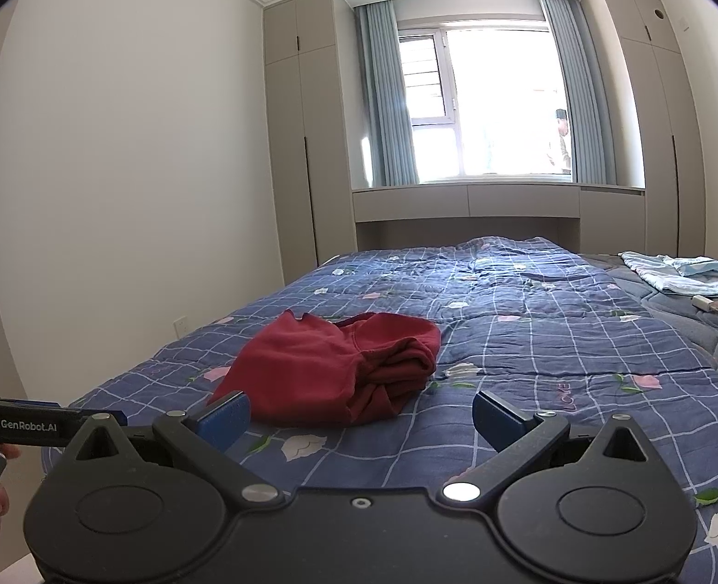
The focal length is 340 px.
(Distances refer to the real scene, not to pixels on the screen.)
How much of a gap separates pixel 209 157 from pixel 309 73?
3.006 feet

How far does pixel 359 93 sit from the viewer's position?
2197mm

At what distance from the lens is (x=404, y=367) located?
0.376 meters

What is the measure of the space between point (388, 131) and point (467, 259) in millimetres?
1511

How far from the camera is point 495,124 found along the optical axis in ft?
7.160

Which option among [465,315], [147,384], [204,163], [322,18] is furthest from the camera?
[322,18]

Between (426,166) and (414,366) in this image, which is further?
(426,166)

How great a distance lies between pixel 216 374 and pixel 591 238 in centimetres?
202.2

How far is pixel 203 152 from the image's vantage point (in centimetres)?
157.8

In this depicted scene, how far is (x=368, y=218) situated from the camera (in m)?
2.103

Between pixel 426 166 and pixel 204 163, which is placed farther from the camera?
pixel 426 166

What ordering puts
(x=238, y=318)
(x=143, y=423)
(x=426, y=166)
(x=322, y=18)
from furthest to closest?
(x=426, y=166)
(x=322, y=18)
(x=238, y=318)
(x=143, y=423)

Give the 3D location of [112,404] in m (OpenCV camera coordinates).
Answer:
(-0.362, 0.159, 0.389)

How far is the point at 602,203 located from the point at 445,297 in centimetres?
154.8

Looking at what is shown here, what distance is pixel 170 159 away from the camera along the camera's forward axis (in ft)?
4.488

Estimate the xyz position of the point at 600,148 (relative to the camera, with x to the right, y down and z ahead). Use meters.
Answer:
(1.698, -1.043, 1.838)

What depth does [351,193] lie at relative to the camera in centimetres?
207.0

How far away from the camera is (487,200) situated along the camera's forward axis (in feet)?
6.036

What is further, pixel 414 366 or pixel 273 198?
pixel 273 198

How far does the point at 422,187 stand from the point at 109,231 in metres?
1.645

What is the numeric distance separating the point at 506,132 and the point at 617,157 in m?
0.867

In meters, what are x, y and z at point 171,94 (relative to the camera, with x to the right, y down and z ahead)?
(-0.917, -0.980, 1.300)

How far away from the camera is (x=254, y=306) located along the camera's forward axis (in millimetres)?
844
